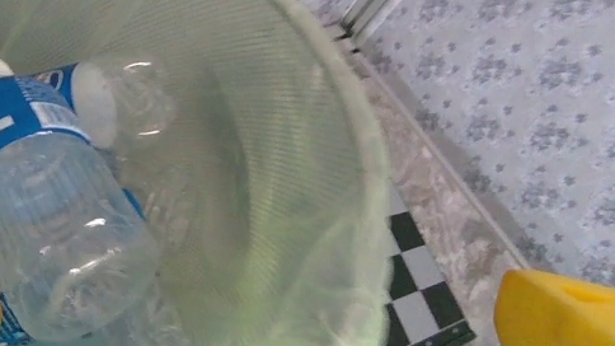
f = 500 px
In this wrist-cam shot, is the bin at (x=313, y=62) on the left or the right side of the fingers?
right
Tell me how much farther the gripper must advance to line up with the bin at (x=313, y=62).
6.8 inches
